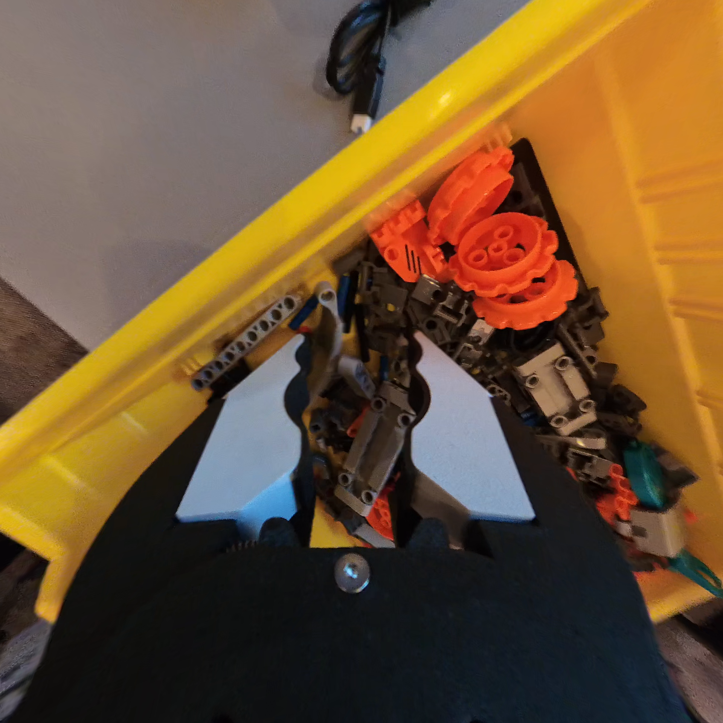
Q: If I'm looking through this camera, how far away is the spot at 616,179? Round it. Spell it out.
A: ten centimetres
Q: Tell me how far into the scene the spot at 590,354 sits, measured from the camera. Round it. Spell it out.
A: fifteen centimetres
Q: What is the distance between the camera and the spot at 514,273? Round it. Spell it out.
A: twelve centimetres
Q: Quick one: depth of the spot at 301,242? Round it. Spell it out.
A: six centimetres
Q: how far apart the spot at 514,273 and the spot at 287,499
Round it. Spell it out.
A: eleven centimetres
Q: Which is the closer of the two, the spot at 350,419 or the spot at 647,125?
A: the spot at 647,125
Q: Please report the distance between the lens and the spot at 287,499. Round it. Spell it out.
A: seven centimetres
